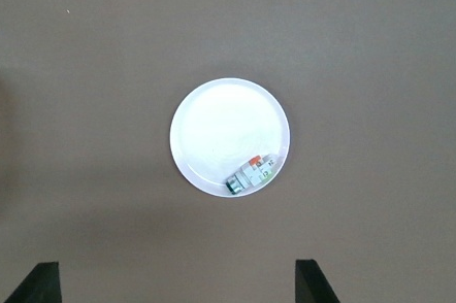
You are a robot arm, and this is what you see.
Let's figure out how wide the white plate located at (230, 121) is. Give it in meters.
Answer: I'd put it at 0.184 meters.
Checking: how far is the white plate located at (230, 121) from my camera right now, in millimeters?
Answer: Maybe 628 millimeters.
